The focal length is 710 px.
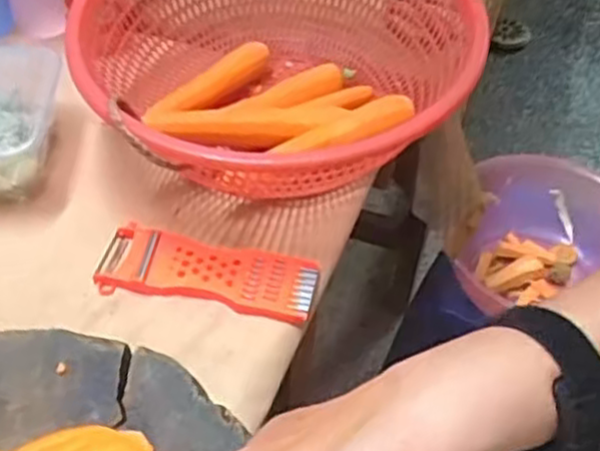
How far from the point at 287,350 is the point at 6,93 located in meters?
0.339

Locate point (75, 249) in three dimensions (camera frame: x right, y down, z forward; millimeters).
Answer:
(-183, 19, 574)

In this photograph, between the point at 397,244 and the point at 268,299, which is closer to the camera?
the point at 268,299

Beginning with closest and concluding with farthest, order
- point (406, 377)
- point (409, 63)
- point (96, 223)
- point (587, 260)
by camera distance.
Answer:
point (406, 377) < point (96, 223) < point (409, 63) < point (587, 260)

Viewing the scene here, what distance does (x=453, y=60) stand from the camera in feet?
2.119

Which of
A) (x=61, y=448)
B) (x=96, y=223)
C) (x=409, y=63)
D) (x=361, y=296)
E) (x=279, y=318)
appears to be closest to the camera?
(x=61, y=448)

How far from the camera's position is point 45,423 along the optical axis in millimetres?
436

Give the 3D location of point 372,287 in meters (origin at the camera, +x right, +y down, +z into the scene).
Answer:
(0.154, 0.133, 1.537)

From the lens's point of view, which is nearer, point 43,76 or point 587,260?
point 43,76

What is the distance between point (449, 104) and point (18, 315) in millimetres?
363

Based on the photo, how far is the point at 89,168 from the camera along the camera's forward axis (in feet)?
2.089

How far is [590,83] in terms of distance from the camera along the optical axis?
7.284 feet

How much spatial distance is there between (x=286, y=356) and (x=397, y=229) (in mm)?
839

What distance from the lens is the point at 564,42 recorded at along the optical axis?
2.424 meters

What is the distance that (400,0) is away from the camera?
71.7 centimetres

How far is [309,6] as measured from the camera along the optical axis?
29.84 inches

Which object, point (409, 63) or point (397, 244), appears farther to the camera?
point (397, 244)

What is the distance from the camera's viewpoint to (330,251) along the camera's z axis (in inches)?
22.97

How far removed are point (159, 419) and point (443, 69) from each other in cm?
41.4

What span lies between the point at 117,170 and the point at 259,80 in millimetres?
184

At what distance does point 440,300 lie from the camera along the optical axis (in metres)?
0.887

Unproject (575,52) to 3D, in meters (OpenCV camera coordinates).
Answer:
(0.896, -0.561, 2.389)

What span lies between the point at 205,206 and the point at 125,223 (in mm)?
71
